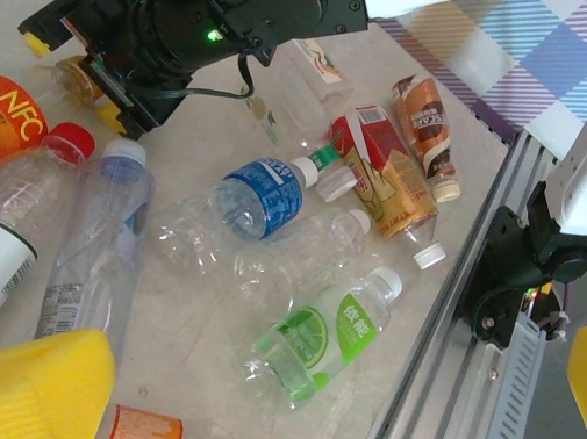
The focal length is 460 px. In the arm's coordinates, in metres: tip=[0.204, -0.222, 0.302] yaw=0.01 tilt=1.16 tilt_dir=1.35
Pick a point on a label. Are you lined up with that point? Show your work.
Label: at (271, 179)
Where the gripper would land if it went straight down: below the image
Error right in the image ≈ 0.049 m
Error up in the image ≈ 0.208 m
Image right, in the arm's axes = (cos(yaw), sin(yaw)) = (cos(0.01), sin(0.01)) = (1.000, 0.010)
Image up, in the arm's axes = (-sin(yaw), cos(yaw)) = (-0.010, 1.000)
Move = error right × image right + error up × image up = 0.049 × (1.000, 0.010) + 0.208 × (-0.010, 1.000) = (0.047, 0.208) m
Target = tip + move = (0.204, -0.222) + (0.047, 0.208) = (0.251, -0.014) m
Length of the move = √(0.047² + 0.208²) = 0.213 m
Lined up (within 0.02 m)? 0.213 ≥ 0.02, so no
